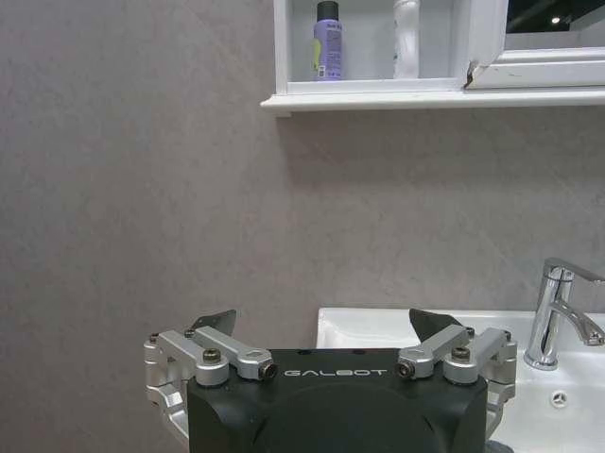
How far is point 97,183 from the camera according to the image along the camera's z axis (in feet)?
2.400

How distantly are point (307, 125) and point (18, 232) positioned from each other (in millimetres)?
643

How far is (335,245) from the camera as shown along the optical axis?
714 millimetres

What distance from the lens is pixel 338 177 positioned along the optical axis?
68.5 centimetres

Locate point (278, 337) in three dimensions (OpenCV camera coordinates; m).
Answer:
(-0.053, 0.219, 0.769)

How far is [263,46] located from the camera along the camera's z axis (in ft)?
2.127

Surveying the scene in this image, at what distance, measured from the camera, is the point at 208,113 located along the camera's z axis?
26.85 inches

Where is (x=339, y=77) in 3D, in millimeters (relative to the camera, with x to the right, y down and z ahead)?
(56, -242, 583)

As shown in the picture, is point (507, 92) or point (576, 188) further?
point (576, 188)

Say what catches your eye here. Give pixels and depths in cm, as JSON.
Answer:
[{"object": "wall", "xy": [143, 189], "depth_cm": 72.5}, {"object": "tap", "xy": [558, 312], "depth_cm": 59.6}]

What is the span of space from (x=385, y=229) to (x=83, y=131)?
1.991 feet

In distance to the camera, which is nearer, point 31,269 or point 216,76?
point 216,76

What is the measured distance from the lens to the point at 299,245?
2.364ft

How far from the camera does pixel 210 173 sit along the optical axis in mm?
706

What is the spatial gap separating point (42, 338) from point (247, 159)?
62.1 cm

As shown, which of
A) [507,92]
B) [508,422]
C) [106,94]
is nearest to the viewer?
[507,92]

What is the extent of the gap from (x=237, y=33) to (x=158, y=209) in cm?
35.8

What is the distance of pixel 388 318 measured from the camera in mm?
712
